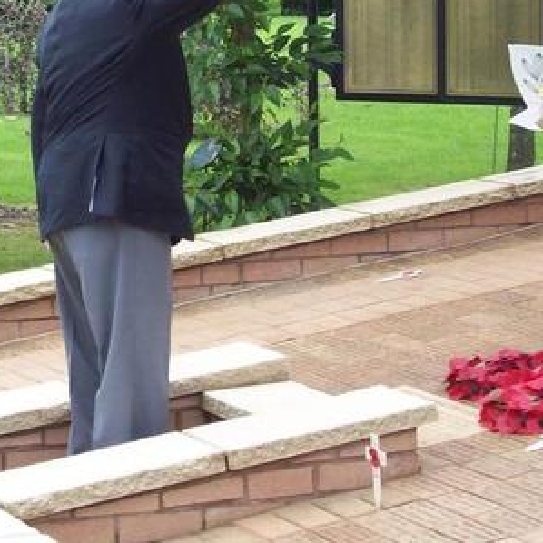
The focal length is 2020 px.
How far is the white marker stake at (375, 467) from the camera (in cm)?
571.5
